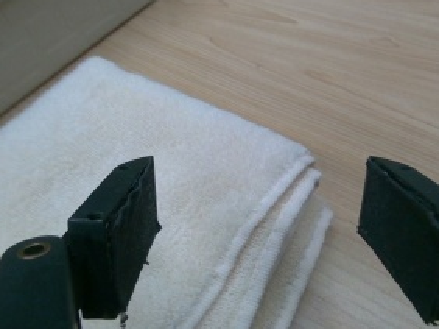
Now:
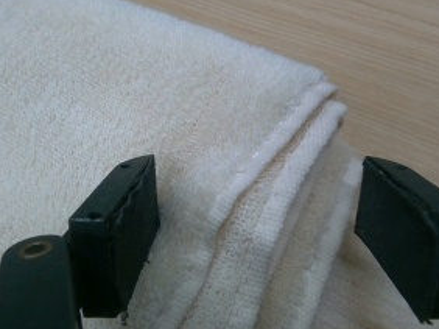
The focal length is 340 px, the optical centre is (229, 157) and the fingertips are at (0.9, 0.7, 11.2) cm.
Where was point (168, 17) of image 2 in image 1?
[204, 104]
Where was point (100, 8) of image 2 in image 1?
[157, 94]
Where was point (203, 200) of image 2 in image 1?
[229, 229]
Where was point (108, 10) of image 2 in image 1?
[162, 96]
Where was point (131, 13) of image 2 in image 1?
[178, 99]
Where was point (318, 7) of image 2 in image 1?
[309, 87]
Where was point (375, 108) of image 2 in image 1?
[347, 170]
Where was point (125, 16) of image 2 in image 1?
[174, 101]
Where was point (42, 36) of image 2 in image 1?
[115, 111]
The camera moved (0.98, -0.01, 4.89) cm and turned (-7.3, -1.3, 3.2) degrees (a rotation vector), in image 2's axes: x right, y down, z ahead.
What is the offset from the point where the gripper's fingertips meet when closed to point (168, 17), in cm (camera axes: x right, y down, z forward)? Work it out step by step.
Same point in image 1: (204, 104)
Lens distortion: small
With the camera's turn undone = (204, 104) rotated by (7.3, 1.3, -3.2) degrees = (207, 60)
Parallax in y = 60 - 17 = 43 px
Pixels from centre = 60 - 157 = -97 px
Depth = (focal length · move down - pixels from centre · move ahead) / parallax = (340 · (-0.01) - (-97) · 4.89) / 43 = (-3.4 - (-474.33)) / 43 = 470.93 / 43 = 11.0 cm
Right of the camera = (x - centre x) · depth / focal length = (168 - 229) · 11.0 / 340 = -2.0 cm
Down from the camera = (y - centre y) · depth / focal length = (17 - 157) · 11.0 / 340 = -4.5 cm
Offset = (right, down, depth) - fingertips = (-2.0, -4.5, 11.0) - (0.9, 0.7, 11.2) = (-2.9, -5.2, -0.2) cm
Would closing now pinch that exact spot? no
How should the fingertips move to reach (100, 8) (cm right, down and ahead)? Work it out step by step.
Same point in image 1: (157, 94)
Lens distortion: small
With the camera's turn undone = (157, 94) rotated by (7.3, 1.3, -3.2) degrees = (158, 52)
Parallax in x = 158 - 100 = 58 px
Pixels from centre = 158 - 229 = -71 px
Depth = (focal length · move right - pixels from centre · move ahead) / parallax = (340 · 0.98 - (-71) · 4.89) / 58 = (333.2 - (-347.19)) / 58 = 680.39 / 58 = 11.7 cm
Right of the camera = (x - centre x) · depth / focal length = (100 - 229) · 11.7 / 340 = -4.4 cm
Down from the camera = (y - centre y) · depth / focal length = (8 - 157) · 11.7 / 340 = -5.1 cm
Offset = (right, down, depth) - fingertips = (-4.4, -5.1, 11.7) - (0.9, 0.7, 11.2) = (-5.3, -5.8, 0.5) cm
Would closing now pinch that exact spot? no
